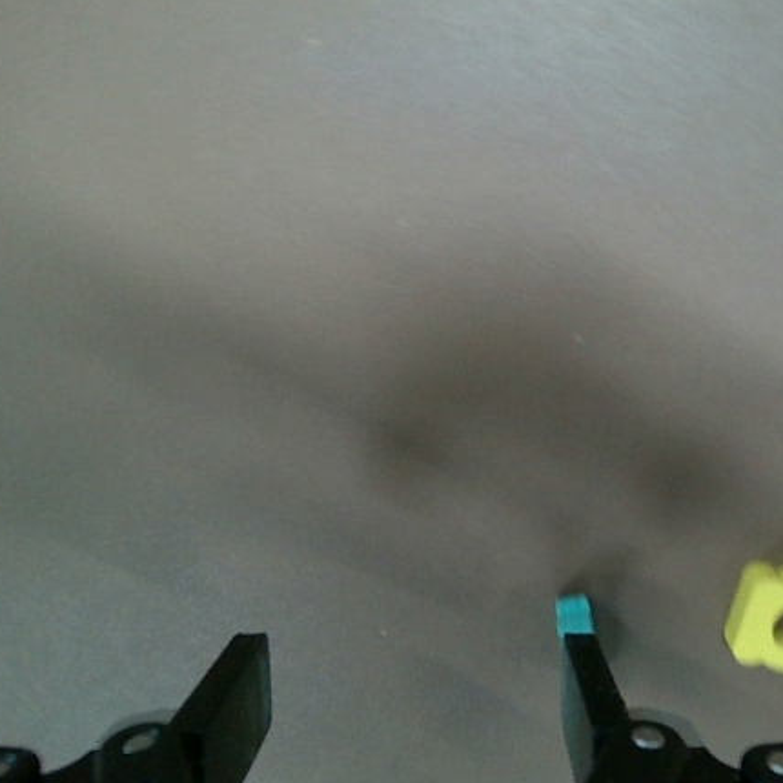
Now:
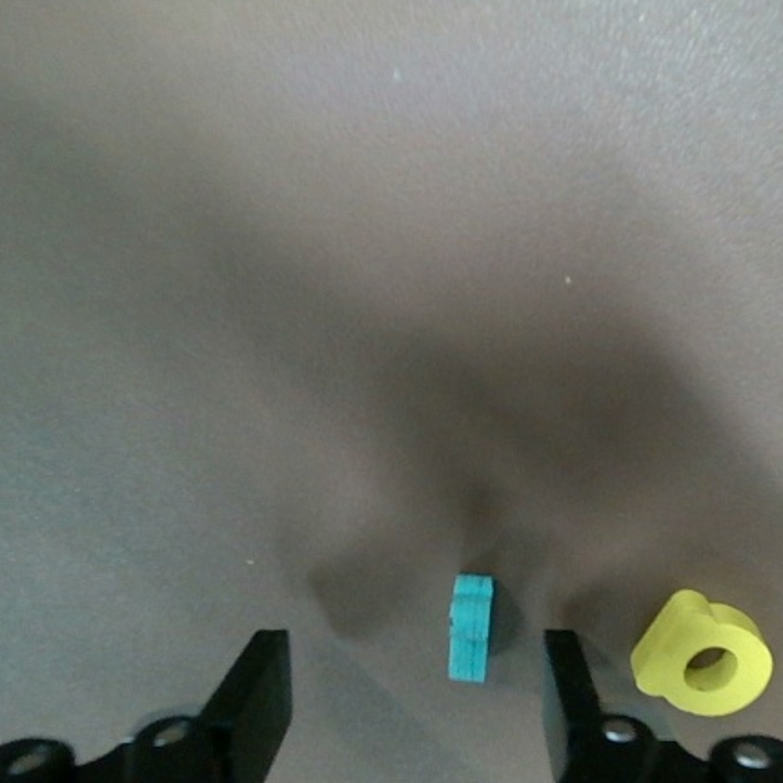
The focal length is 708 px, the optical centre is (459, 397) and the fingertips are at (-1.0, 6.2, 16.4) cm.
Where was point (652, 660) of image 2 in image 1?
[742, 631]
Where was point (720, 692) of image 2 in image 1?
out of view
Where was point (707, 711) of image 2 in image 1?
out of view
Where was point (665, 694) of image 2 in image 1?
[761, 660]
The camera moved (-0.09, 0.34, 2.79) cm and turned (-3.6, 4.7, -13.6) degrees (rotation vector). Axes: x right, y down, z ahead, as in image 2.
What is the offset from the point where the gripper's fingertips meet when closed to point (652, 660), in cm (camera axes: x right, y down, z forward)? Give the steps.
Same point in image 1: (742, 631)
Lens distortion: small
With the camera's turn undone = (742, 631) rotated by (3.6, -4.7, 13.6) degrees = (618, 628)
Disparity in x = 618 - 652 = -34 px
Pixels from centre = 618 - 459 = 159 px
Depth = (focal length · move right - pixels from centre · move ahead) / disparity = (708 · (-0.09) - 159 · 2.79) / (-34) = (-63.72 - 443.61) / (-34) = -507.33 / (-34) = 14.9 cm
Right of the camera = (x - centre x) · depth / focal length = (652 - 459) · 14.9 / 708 = 4.1 cm
Down from the camera = (y - centre y) · depth / focal length = (660 - 397) · 14.9 / 708 = 5.5 cm
From the fingertips = (right, down, depth) - fingertips = (4.1, 5.5, 14.9) - (-1.0, 6.2, 16.4) = (5.1, -0.7, -1.5) cm
Would closing now pinch that exact spot? no
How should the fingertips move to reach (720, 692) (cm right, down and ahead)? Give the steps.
Same point in image 1: out of view, so can't triangulate
Depth by eye ≈ 14.8 cm
Right of the camera = (x - centre x) · depth / focal length = (720 - 459) · 14.8 / 708 = 5.5 cm
Down from the camera = (y - centre y) · depth / focal length = (692 - 397) · 14.8 / 708 = 6.2 cm
From the fingertips = (right, down, depth) - fingertips = (5.5, 6.2, 14.8) - (-1.0, 6.2, 16.4) = (6.5, 0.0, -1.6) cm
Would closing now pinch that exact spot? no
